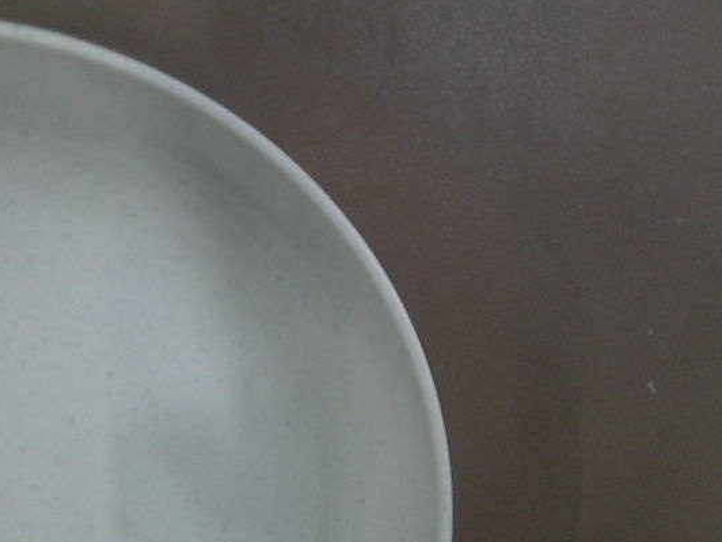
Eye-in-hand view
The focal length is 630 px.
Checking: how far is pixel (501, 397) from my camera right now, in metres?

Roughly 0.154 metres from the viewpoint.

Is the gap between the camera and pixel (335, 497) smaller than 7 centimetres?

Nope

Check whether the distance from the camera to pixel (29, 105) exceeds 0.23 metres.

Nope

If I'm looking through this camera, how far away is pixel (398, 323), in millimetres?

Estimated at 154 millimetres.

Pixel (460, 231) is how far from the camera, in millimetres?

159 millimetres from the camera.

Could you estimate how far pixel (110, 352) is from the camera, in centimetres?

The camera is 16.5 centimetres from pixel (110, 352).

